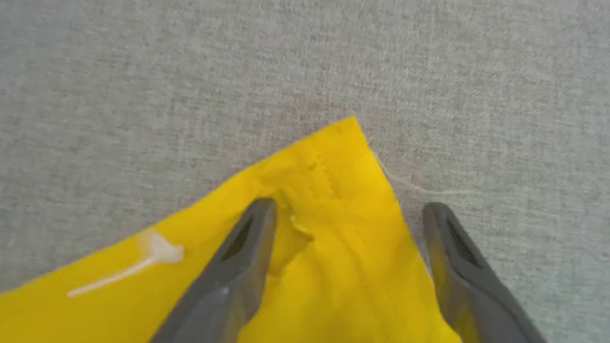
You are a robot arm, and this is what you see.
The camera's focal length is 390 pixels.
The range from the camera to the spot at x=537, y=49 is 116 millimetres.
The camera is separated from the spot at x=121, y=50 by 118 millimetres.
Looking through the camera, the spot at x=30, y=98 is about 115 millimetres away.
